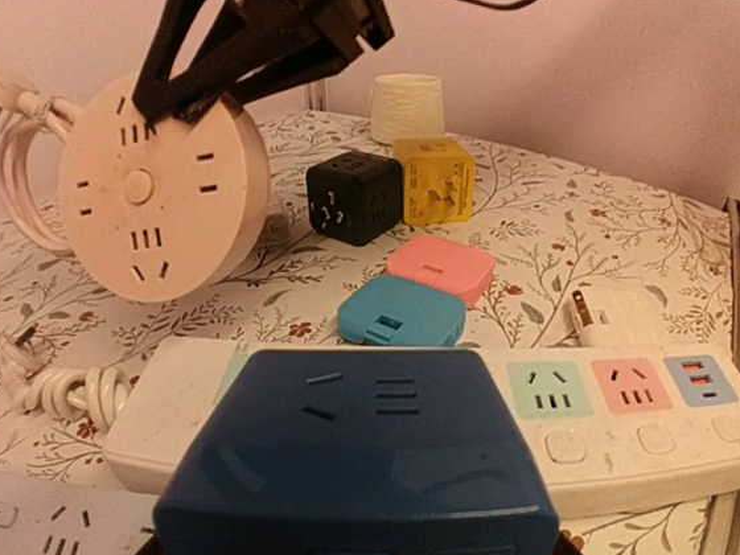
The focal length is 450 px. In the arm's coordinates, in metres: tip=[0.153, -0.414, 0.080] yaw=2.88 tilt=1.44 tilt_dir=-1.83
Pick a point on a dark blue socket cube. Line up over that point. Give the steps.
Dark blue socket cube: at (349, 479)
Going straight down, the gripper lands at: (359, 512)
Error right in the image ≈ -0.001 m
Error up in the image ≈ -0.016 m, after correcting for the viewing angle (in raw pixels, the point is above the landing spot)
Image right, in the arm's axes = (cos(yaw), sin(yaw)) = (cos(2.88), sin(2.88)) = (-0.966, 0.259)
Image up, in the arm's axes = (-sin(yaw), cos(yaw)) = (-0.259, -0.966)
Move = error right · image right + error up · image up = -0.001 · (-0.966, 0.259) + (-0.016) · (-0.259, -0.966) = (0.005, 0.015) m
Target = tip + move = (0.153, -0.414) + (0.005, 0.015) = (0.158, -0.399) m
Distance to move = √(0.005² + 0.015²) = 0.016 m
Lined up already (within 0.02 m)? 0.016 < 0.02, so yes
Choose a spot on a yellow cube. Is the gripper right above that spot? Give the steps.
Yellow cube: at (439, 171)
Going straight down, the gripper lands at: (359, 512)
Error right in the image ≈ 0.063 m
Error up in the image ≈ 0.291 m
Image right, in the arm's axes = (cos(yaw), sin(yaw)) = (cos(2.88), sin(2.88)) = (-0.966, 0.259)
Image up, in the arm's axes = (-sin(yaw), cos(yaw)) = (-0.259, -0.966)
Move = error right · image right + error up · image up = 0.063 · (-0.966, 0.259) + 0.291 · (-0.259, -0.966) = (-0.136, -0.265) m
Target = tip + move = (0.153, -0.414) + (-0.136, -0.265) = (0.017, -0.679) m
Distance to move = √((-0.136)² + (-0.265)²) = 0.298 m
Lined up (within 0.02 m)? 0.298 ≥ 0.02, so no
